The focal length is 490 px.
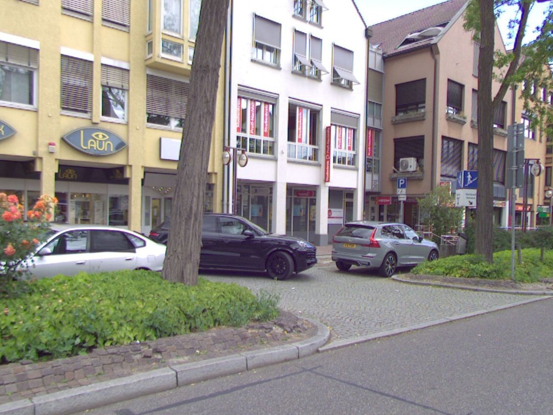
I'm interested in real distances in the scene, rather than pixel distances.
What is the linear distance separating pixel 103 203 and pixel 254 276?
10.0 meters

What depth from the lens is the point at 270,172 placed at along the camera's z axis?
23.2 metres

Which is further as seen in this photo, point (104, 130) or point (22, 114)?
point (104, 130)

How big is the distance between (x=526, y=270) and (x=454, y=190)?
11.9 metres

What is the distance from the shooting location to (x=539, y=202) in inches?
1538

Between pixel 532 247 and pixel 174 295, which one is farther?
pixel 532 247

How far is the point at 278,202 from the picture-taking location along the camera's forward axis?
23.5 meters

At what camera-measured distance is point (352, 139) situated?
1084 inches

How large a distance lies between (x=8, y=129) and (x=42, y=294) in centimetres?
1209

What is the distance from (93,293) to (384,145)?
27628 millimetres

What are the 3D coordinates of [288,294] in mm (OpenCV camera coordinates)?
(256, 1806, 10488)

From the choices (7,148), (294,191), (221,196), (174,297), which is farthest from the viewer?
(294,191)

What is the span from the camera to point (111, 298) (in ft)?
17.4

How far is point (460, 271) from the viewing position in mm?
13121

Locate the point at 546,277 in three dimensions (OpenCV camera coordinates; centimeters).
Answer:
(679, 169, 1249)

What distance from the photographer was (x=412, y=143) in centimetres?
3349

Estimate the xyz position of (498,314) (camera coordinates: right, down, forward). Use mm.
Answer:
(3883, 1807, 8625)

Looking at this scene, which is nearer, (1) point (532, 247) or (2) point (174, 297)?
(2) point (174, 297)

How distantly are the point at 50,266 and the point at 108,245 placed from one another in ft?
3.87

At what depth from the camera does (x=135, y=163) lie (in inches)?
722

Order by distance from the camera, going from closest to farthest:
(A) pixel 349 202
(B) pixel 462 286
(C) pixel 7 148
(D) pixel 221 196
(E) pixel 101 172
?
(B) pixel 462 286 < (C) pixel 7 148 < (E) pixel 101 172 < (D) pixel 221 196 < (A) pixel 349 202

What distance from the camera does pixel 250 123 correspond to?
73.9 feet

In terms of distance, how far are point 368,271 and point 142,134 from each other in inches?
383
